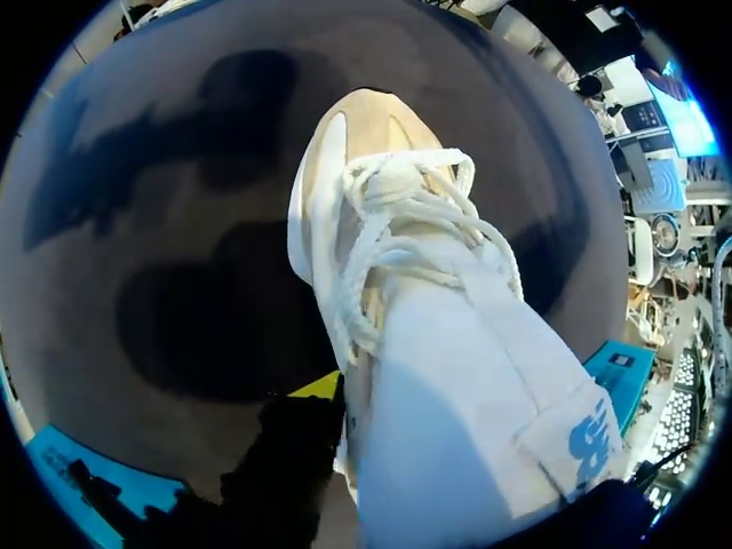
I want the depth gap: how far behind the surface at (302, 81) is the surface at (522, 125)? I need it in inches. A rough figure will do. -> 3 inches
If you measured from the camera, how much farther would the surface at (260, 225) be than the surface at (397, 144)? I need it in inches. A rough figure will do. -> 2 inches
What distance is the surface at (373, 254) from the camera at? I need it in inches. A rough figure will do. -> 3 inches
What's the depth to the surface at (345, 235)? I need it in inches. A rough figure will do. -> 4 inches
What is the distance between the surface at (373, 254) and the surface at (302, 81), measured point to point? I need it in inches. A rough figure will do. -> 7 inches
